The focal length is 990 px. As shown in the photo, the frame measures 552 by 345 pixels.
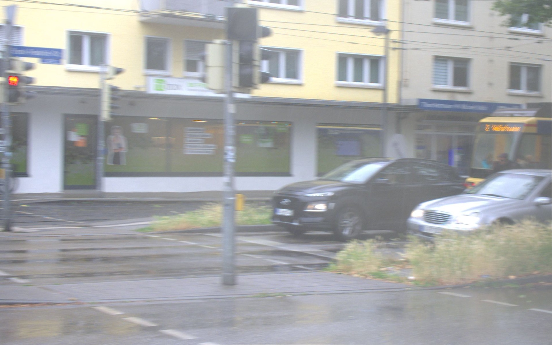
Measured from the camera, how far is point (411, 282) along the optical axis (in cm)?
1222

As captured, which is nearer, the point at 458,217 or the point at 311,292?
the point at 311,292

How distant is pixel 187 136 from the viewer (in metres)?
40.5

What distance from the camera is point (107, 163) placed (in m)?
33.4

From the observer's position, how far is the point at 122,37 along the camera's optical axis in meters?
33.5

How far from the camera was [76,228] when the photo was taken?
19044 millimetres

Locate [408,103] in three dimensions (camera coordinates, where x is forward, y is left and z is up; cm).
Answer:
(4019, -548, 266)

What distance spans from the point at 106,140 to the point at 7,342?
25.7m

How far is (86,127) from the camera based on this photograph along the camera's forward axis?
3295 centimetres

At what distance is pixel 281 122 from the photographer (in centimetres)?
4282

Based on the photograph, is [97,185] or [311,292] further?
[97,185]

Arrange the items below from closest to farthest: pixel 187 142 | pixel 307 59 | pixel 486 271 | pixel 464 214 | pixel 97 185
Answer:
pixel 486 271, pixel 464 214, pixel 97 185, pixel 307 59, pixel 187 142

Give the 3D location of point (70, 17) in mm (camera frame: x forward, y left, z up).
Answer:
(32402, 6706, 4948)

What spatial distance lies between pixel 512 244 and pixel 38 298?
6.33m

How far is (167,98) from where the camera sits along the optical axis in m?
33.0

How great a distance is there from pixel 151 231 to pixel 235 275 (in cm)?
738

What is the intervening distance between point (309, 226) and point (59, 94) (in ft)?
51.2

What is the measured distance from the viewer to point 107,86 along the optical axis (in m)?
33.2

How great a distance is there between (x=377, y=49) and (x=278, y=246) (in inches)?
949

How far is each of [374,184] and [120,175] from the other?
17.0 metres

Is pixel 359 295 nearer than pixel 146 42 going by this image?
Yes

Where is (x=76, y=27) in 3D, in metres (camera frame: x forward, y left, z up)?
(32.52, 6.52, 4.65)

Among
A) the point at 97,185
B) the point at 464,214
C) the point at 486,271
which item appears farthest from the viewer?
the point at 97,185
